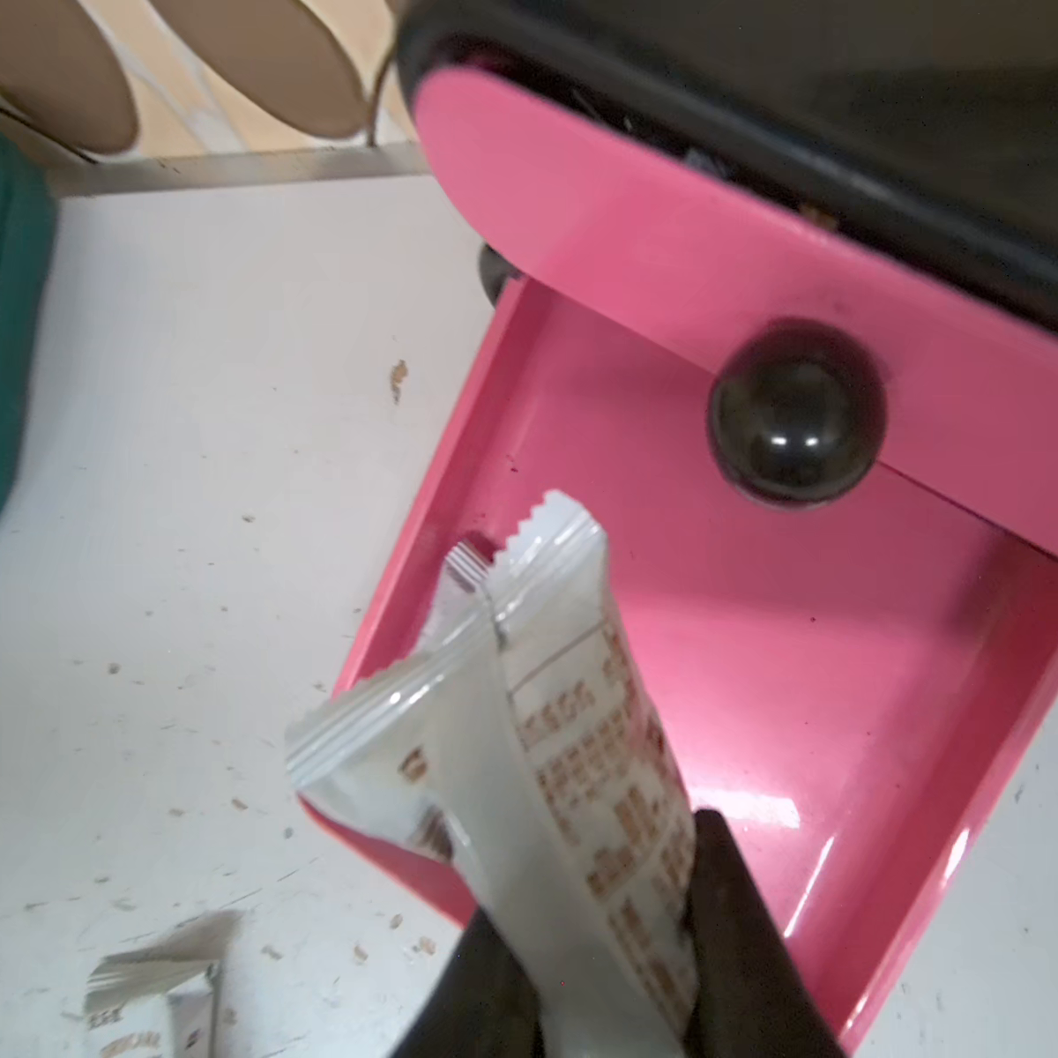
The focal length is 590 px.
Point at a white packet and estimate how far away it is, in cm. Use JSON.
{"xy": [150, 1001], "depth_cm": 22.3}
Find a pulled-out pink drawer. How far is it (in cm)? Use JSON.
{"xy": [855, 641], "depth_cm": 18.0}
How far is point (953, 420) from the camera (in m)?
0.105
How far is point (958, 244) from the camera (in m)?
0.082
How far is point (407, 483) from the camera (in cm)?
27.2
